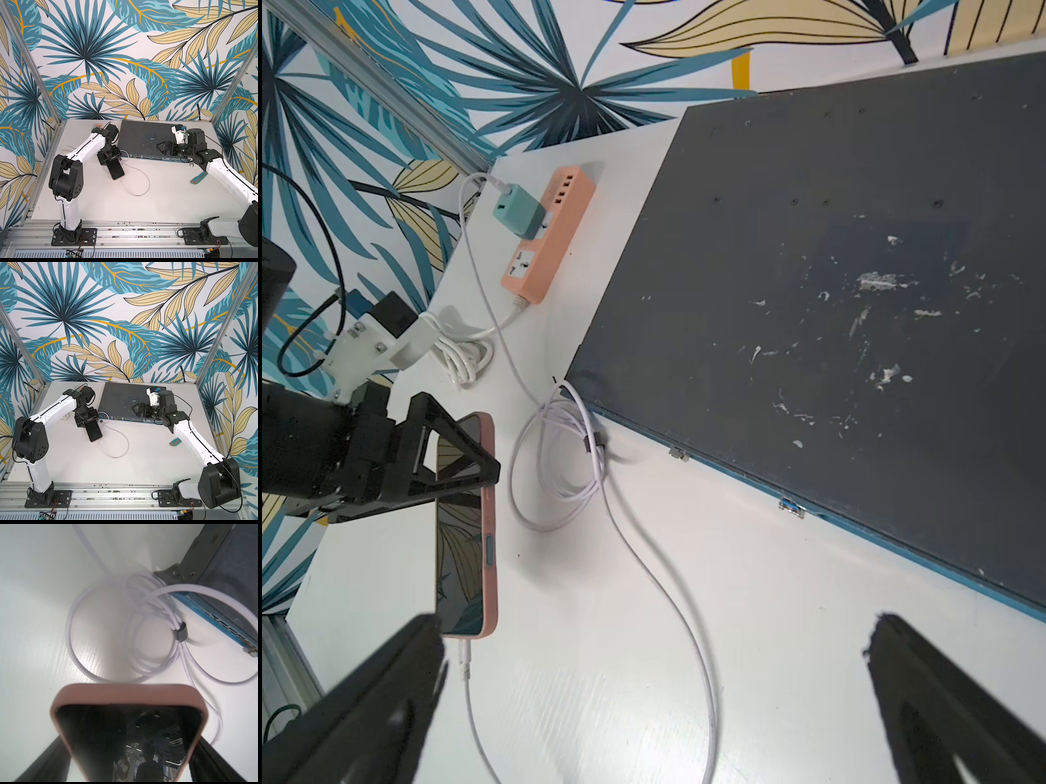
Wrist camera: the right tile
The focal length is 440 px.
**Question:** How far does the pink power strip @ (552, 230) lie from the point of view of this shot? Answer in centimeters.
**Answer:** Looks like 51.0 cm.

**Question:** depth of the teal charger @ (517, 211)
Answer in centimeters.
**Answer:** About 49.3 cm.

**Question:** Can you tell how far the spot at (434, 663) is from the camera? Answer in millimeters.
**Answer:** About 94 mm from the camera.

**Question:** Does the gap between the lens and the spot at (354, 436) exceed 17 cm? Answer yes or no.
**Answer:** yes

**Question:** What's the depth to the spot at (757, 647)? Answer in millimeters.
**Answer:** Its depth is about 280 mm.

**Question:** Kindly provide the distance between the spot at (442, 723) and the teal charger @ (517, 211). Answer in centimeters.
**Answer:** Roughly 47.5 cm.

